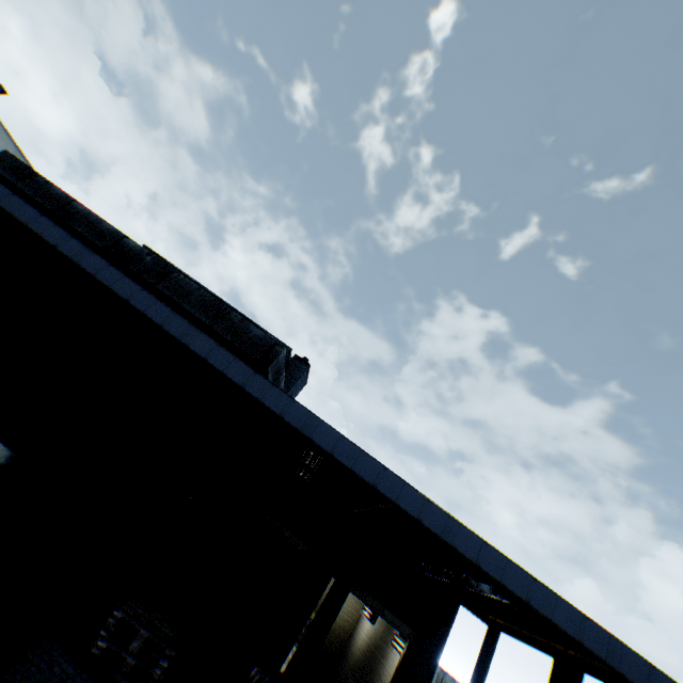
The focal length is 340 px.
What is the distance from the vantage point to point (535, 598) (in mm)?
5387

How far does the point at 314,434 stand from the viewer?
6012 mm

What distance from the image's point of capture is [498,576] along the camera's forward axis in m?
5.45

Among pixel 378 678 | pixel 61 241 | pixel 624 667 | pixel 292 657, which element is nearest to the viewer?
pixel 624 667

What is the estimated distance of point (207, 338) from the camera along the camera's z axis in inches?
257

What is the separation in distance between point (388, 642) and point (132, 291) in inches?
528

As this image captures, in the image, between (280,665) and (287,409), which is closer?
(287,409)

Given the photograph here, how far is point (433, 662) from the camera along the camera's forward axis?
906 centimetres

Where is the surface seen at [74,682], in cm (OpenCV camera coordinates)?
(-416, 531, 532)

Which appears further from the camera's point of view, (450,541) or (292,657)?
(292,657)

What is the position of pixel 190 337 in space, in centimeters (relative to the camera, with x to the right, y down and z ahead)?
(-287, -7, 648)

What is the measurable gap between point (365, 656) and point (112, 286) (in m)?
14.8

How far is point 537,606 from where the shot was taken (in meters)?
5.34

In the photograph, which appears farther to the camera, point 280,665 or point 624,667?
point 280,665

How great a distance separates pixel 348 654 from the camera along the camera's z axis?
13.9 m

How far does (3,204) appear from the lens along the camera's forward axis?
7.19 m

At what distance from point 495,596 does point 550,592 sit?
1.12 m

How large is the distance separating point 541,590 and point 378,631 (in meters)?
10.2

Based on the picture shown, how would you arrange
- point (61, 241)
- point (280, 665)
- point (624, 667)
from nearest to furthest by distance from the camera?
point (624, 667) → point (61, 241) → point (280, 665)

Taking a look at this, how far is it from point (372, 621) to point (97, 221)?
55.7 feet

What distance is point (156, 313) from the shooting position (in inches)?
260

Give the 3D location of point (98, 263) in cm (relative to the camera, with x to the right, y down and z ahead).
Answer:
(-491, -159, 691)

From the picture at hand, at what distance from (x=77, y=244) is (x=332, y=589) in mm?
8639
